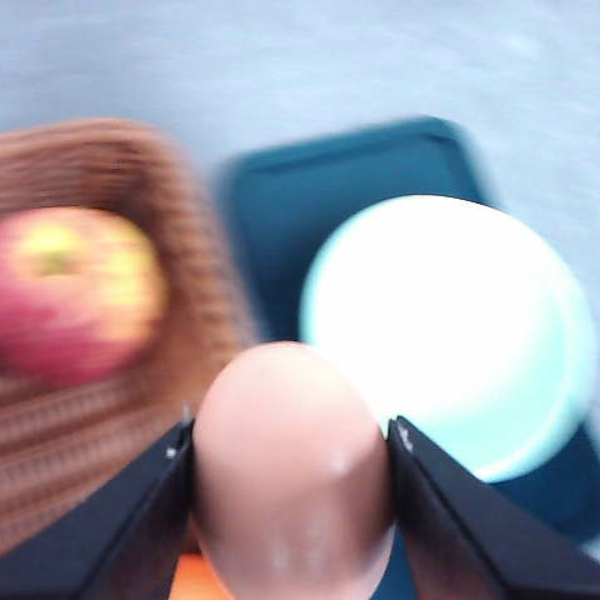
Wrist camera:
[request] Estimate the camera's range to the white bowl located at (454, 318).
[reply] roughly 329 mm
